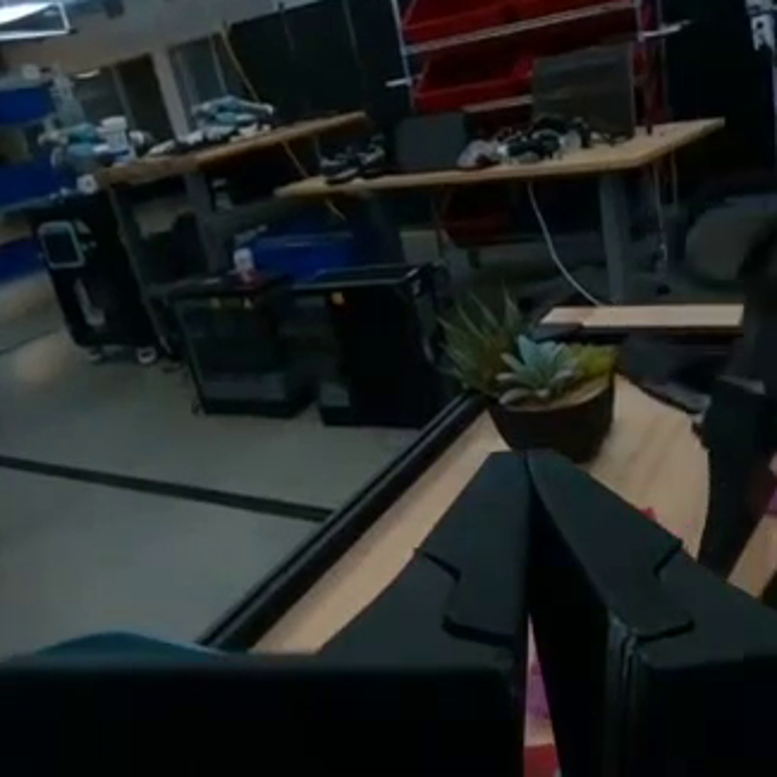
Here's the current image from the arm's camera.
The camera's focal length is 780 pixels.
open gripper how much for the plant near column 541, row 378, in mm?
The real width of the plant near column 541, row 378 is roughly 53 mm.
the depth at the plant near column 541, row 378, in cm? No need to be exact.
From the viewpoint of this photo, the plant near column 541, row 378 is 56 cm away.
